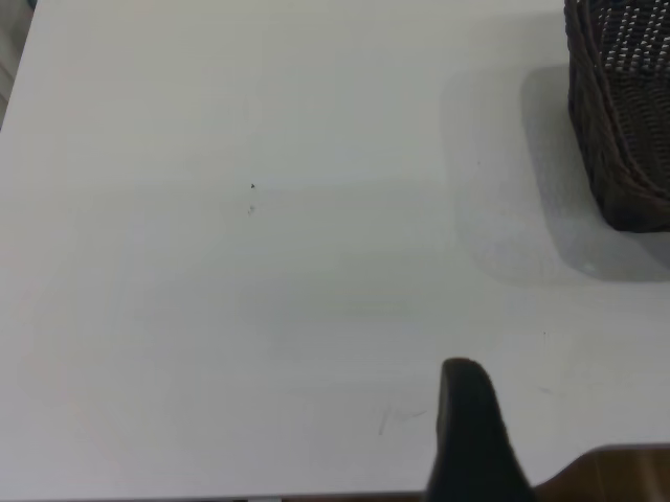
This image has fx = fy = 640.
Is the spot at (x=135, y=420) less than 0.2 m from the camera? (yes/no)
no

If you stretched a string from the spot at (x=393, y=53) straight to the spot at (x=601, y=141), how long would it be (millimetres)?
227 mm

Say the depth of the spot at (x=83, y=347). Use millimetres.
460 mm

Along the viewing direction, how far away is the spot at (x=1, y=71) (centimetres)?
63.0 cm

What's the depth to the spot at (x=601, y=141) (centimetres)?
41.3 cm

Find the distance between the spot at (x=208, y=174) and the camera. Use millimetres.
523 mm

